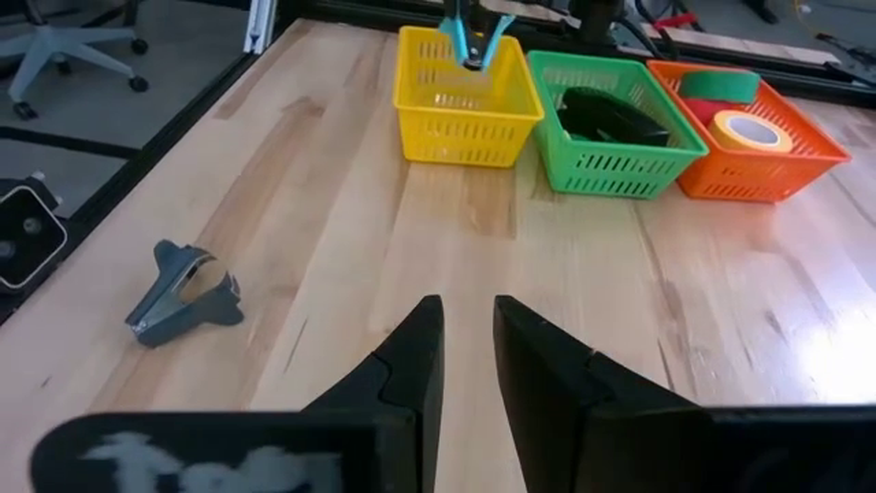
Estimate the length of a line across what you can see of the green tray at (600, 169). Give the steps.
True size ≈ 11.4 cm
Edges: (543, 121), (694, 132)
Apparent size = √((694 − 543)² + (132 − 121)²) = 151 px
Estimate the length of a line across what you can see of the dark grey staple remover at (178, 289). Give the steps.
True size ≈ 5.0 cm
Edges: (164, 239), (189, 329)
Apparent size = √((189 − 164)² + (329 − 239)²) = 93 px
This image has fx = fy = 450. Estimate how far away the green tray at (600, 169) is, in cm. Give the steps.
Distance = focal length × true size ÷ apparent size = 450 × 11.4 ÷ 151 = 34.0 cm
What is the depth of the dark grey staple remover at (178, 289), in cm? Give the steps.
Distance = focal length × true size ÷ apparent size = 450 × 5.0 ÷ 93 = 24.2 cm
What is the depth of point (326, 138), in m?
0.373
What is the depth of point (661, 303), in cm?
28.8
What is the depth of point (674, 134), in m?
0.350
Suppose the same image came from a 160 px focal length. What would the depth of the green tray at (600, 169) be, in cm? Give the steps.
Distance = focal length × true size ÷ apparent size = 160 × 11.4 ÷ 151 = 12.1 cm
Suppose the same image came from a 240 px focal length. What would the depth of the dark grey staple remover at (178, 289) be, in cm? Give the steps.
Distance = focal length × true size ÷ apparent size = 240 × 5.0 ÷ 93 = 12.9 cm
